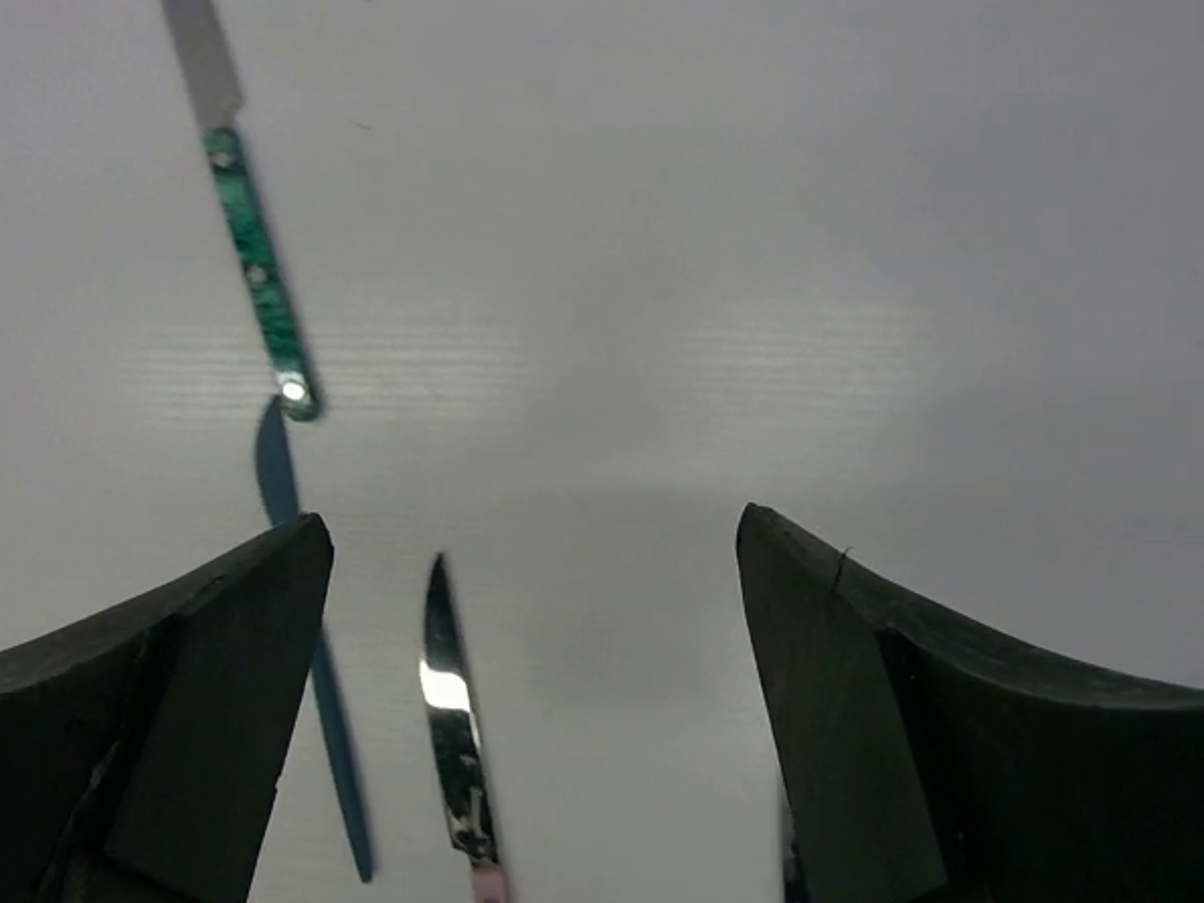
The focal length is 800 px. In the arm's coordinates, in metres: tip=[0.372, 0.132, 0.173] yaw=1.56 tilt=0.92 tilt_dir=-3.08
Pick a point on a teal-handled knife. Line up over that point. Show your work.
Teal-handled knife: pixel (203, 51)
Spot straight below the gripper: (588, 491)
Gap right in the picture ≈ -0.145 m
Gap up in the picture ≈ 0.170 m
Picture right, in the arm's axes = (cos(yaw), sin(yaw)) = (cos(1.56), sin(1.56)) = (0.011, 1.000)
Picture up, in the arm's axes = (-sin(yaw), cos(yaw)) = (-1.000, 0.011)
Move = gap right * picture right + gap up * picture up = -0.145 * (0.011, 1.000) + 0.170 * (-1.000, 0.011) = (-0.172, -0.143) m
Target = tip + move = (0.372, 0.132) + (-0.172, -0.143) = (0.200, -0.011) m
Distance to move = sqrt((-0.172)^2 + (-0.143)^2) = 0.224 m
Lined up before moving (within 0.02 m)? 0.224 >= 0.02, so no
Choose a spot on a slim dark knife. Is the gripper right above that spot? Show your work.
Slim dark knife: pixel (446, 679)
Spot straight below the gripper: (588, 491)
Gap right in the picture ≈ -0.055 m
Gap up in the picture ≈ -0.070 m
Picture right, in the arm's axes = (cos(yaw), sin(yaw)) = (cos(1.56), sin(1.56)) = (0.011, 1.000)
Picture up, in the arm's axes = (-sin(yaw), cos(yaw)) = (-1.000, 0.011)
Move = gap right * picture right + gap up * picture up = -0.055 * (0.011, 1.000) + (-0.070) * (-1.000, 0.011) = (0.069, -0.056) m
Target = tip + move = (0.372, 0.132) + (0.069, -0.056) = (0.441, 0.076) m
Distance to move = sqrt(0.069^2 + (-0.056)^2) = 0.089 m
Lined up (within 0.02 m)? 0.089 >= 0.02, so no
